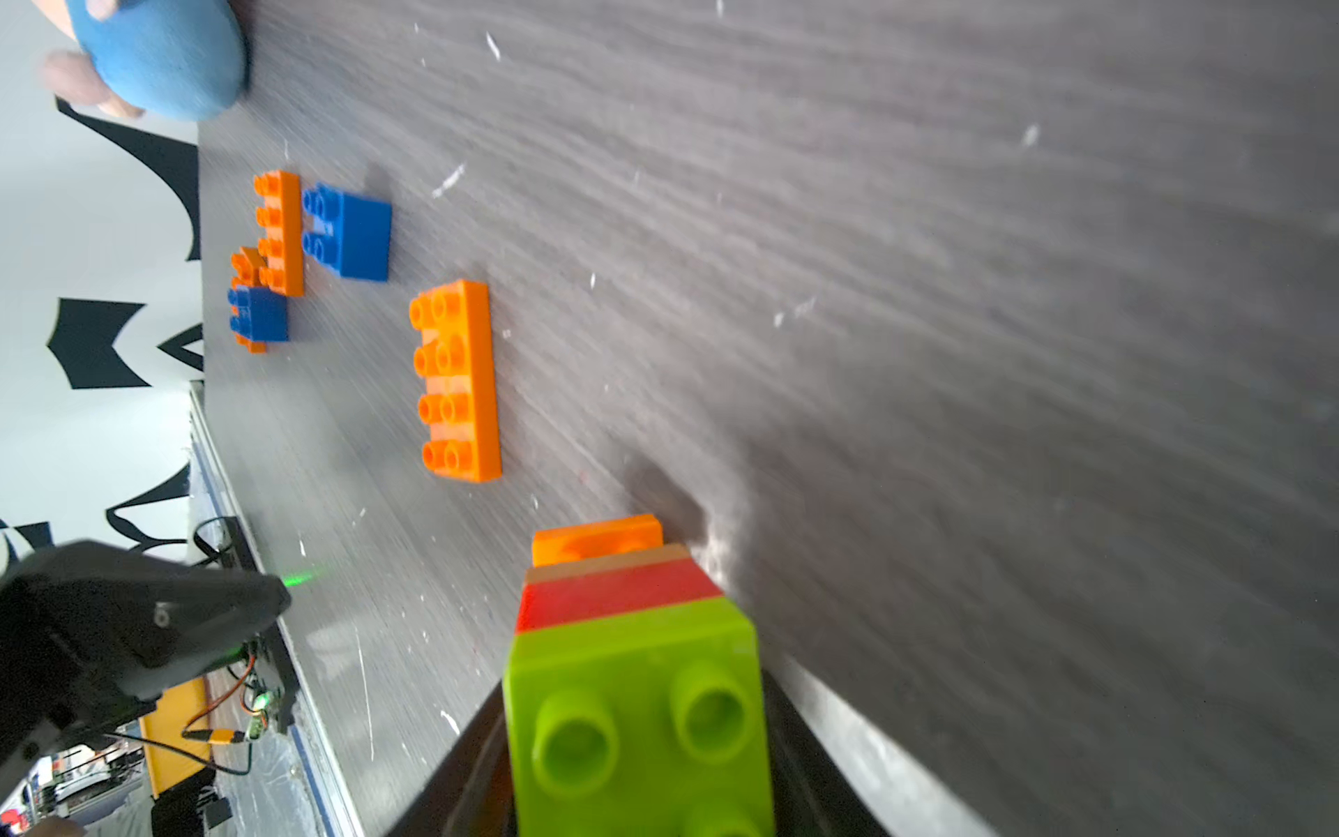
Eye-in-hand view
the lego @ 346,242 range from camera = 19 centimeters
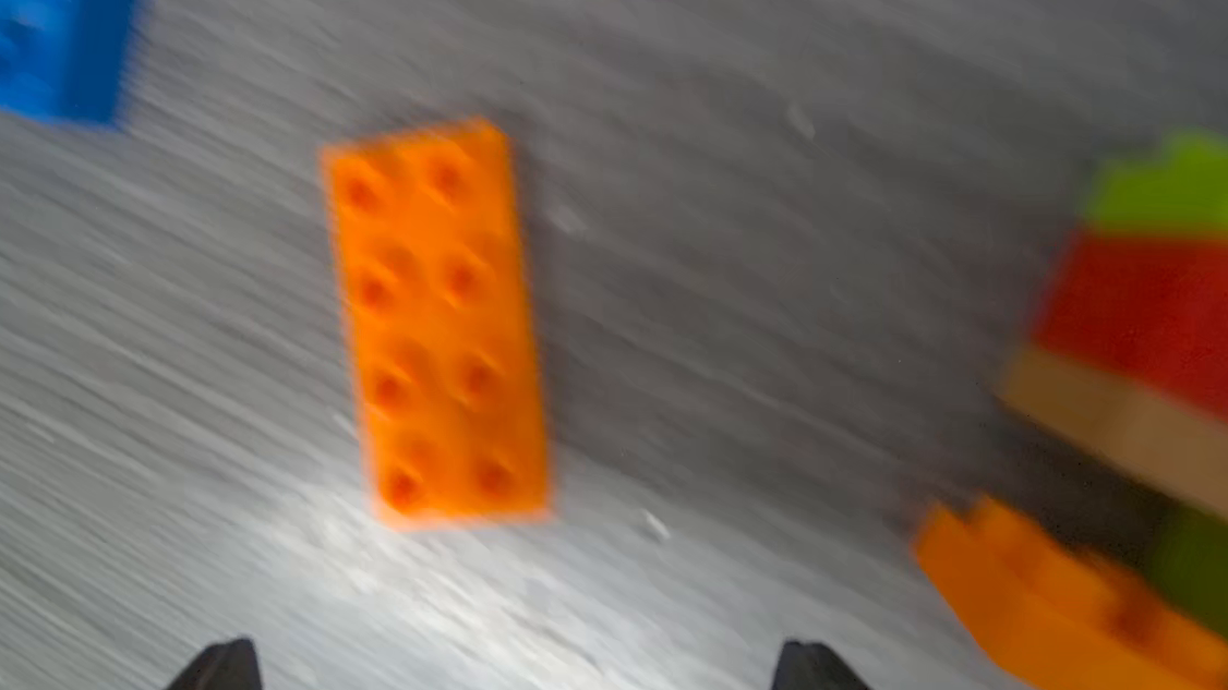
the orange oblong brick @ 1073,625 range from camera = 9 centimeters
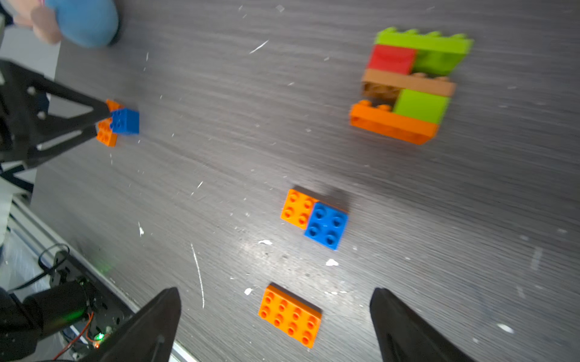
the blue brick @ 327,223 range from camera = 18 centimeters
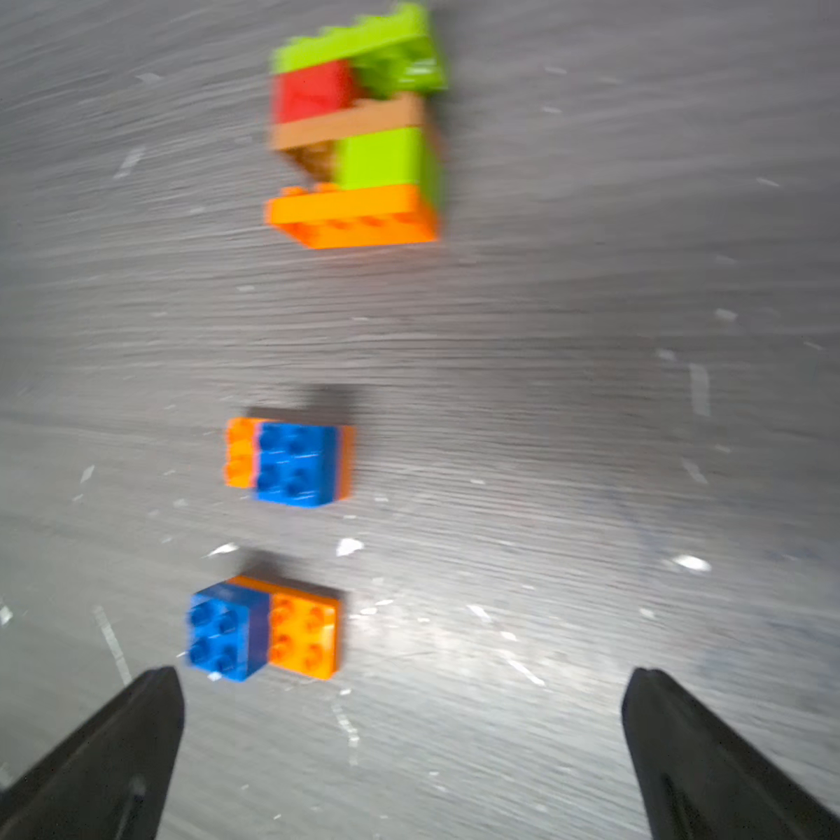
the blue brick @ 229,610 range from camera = 21 centimeters
